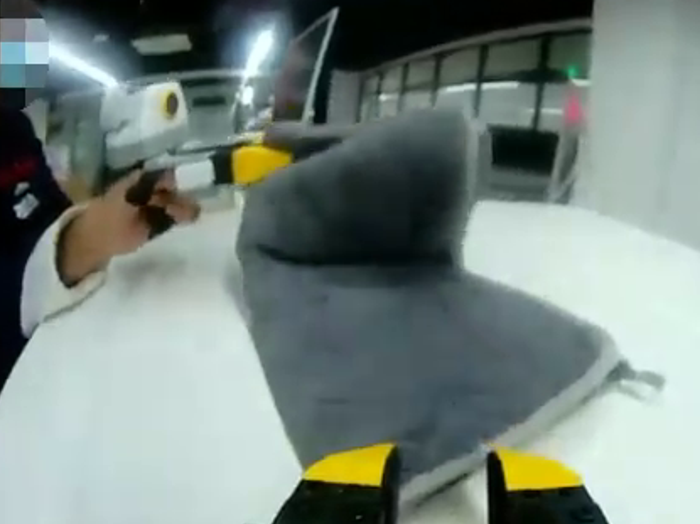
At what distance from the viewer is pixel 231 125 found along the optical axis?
15.534ft

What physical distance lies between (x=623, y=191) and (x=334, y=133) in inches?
98.65

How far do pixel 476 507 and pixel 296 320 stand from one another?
14.7 centimetres

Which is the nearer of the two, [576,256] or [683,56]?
[576,256]

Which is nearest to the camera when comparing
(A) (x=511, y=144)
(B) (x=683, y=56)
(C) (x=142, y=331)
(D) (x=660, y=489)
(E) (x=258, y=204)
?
(D) (x=660, y=489)

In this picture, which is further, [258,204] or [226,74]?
[226,74]

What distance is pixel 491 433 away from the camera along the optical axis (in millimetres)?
125

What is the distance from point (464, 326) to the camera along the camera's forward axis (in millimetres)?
200

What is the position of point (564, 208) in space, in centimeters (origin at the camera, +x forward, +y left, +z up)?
(83.6, -56.8, 15.7)

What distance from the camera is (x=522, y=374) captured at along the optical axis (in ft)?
0.519

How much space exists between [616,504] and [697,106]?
2736mm

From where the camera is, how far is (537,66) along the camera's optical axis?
3.095 m

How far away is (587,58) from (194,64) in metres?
4.858

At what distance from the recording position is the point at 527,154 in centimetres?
274.5

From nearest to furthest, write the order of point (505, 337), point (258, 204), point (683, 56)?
point (505, 337), point (258, 204), point (683, 56)

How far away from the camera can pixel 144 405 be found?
0.162 meters

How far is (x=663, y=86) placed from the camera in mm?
1466

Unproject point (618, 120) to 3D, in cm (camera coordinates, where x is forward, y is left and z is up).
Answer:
(184.2, -178.9, 105.6)

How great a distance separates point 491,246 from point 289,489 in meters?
0.403

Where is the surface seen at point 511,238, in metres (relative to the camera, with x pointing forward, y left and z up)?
(0.495, -0.239, 0.038)

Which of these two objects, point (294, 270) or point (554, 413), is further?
point (294, 270)

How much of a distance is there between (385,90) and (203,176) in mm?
6048

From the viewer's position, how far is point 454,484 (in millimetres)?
121
